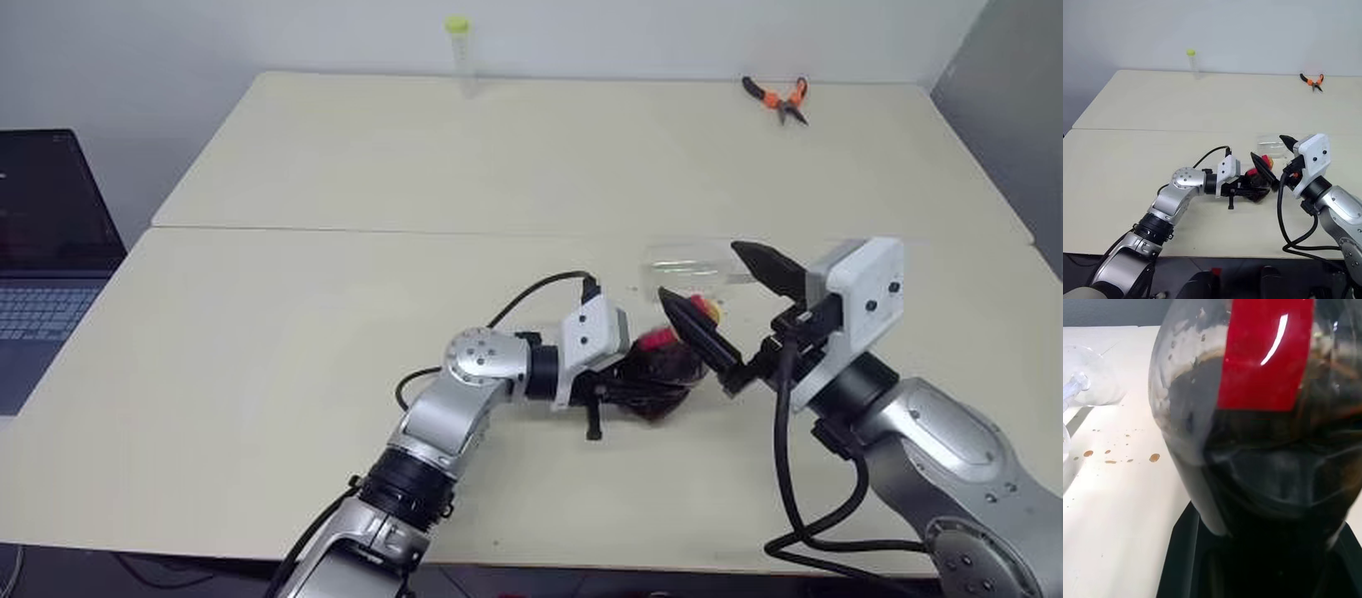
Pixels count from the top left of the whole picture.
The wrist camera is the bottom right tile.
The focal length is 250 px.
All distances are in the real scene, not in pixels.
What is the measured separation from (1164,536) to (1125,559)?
27 millimetres

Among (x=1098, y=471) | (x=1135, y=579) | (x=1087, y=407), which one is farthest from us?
(x=1087, y=407)

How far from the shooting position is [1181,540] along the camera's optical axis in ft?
0.23

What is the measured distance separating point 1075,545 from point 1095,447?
0.10 metres

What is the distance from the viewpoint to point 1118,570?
153mm

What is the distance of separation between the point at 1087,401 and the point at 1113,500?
6.02 inches

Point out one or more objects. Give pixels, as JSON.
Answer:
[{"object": "dark drink", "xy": [1280, 480]}]

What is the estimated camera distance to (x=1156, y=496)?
0.20 m

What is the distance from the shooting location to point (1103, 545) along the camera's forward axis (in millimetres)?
167

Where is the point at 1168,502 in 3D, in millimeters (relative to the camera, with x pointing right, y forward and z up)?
(-33, 189, -41)

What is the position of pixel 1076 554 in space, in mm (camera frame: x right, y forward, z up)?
(-88, 164, -69)

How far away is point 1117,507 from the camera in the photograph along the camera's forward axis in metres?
0.19

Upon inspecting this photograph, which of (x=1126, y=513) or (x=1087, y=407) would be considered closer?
(x=1126, y=513)

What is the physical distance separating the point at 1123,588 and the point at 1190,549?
0.349ft

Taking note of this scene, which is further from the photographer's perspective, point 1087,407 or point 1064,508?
point 1087,407

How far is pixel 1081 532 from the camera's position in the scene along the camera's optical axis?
176mm

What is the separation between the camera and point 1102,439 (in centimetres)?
25.6

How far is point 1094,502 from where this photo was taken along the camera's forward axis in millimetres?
194
